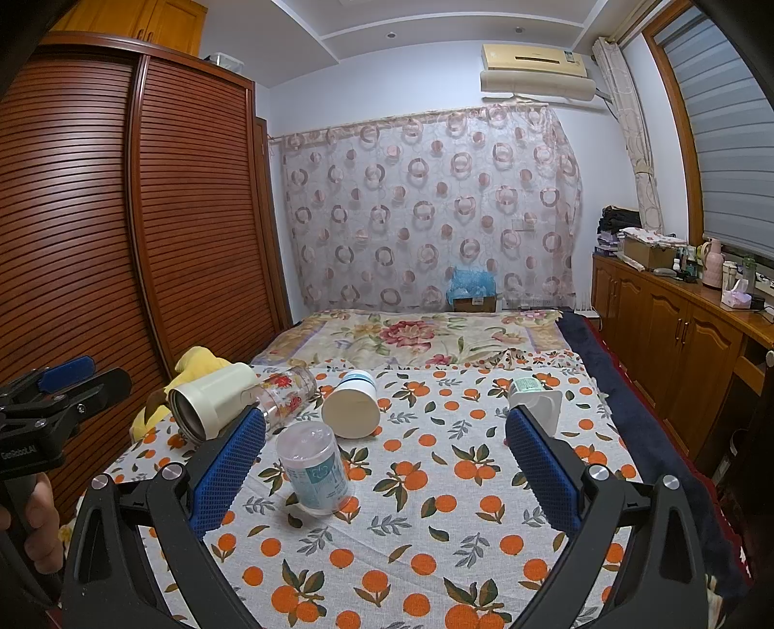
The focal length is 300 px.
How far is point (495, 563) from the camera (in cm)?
17.3
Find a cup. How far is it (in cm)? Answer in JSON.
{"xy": [350, 409], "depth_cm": 34.3}
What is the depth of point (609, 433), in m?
0.27
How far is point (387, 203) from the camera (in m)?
2.11
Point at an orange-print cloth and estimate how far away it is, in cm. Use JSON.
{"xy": [441, 536], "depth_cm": 21.0}
